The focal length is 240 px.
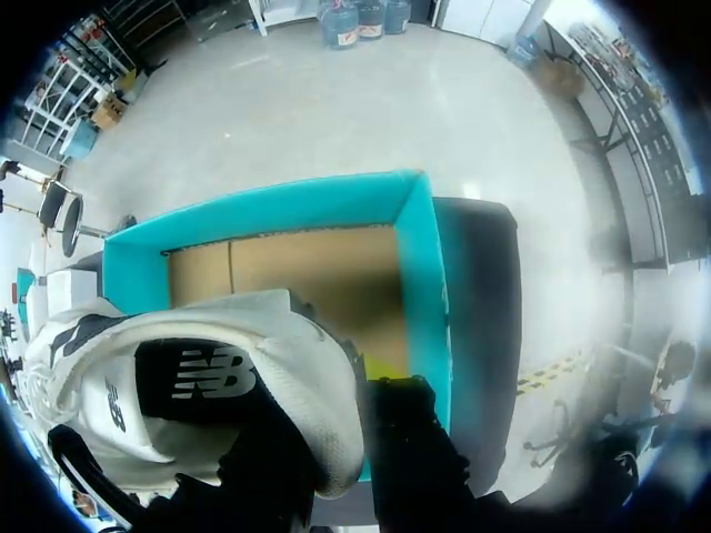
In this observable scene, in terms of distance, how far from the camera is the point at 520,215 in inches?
13.09

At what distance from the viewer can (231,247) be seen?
0.33m

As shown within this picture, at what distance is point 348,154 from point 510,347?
417 millimetres

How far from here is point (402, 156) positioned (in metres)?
0.34

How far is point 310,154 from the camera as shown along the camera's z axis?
1.131 ft

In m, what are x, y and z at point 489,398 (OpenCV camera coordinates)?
(0.244, 0.225, 0.306)

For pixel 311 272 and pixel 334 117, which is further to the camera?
pixel 334 117

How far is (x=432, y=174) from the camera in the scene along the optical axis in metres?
0.34

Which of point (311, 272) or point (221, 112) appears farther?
point (221, 112)

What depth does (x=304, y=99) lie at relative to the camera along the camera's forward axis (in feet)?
1.17

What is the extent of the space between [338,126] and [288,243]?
0.724 feet

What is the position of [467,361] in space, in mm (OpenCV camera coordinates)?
(185, 146, 312)

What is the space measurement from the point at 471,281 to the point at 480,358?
0.13 meters

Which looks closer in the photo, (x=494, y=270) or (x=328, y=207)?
(x=328, y=207)

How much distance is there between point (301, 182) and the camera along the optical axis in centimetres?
17.9

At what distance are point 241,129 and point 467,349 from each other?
548 mm

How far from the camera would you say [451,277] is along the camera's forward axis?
32.3cm

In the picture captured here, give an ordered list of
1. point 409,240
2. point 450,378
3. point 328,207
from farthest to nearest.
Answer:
1. point 409,240
2. point 328,207
3. point 450,378

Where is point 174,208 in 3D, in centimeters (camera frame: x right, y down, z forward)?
(-33.0, -11.3, 34.7)

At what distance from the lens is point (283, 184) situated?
0.585 feet

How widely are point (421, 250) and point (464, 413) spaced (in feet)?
1.00

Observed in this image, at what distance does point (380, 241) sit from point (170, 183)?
1.403 ft

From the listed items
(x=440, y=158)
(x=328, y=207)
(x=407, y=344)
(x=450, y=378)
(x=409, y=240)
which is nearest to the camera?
(x=450, y=378)
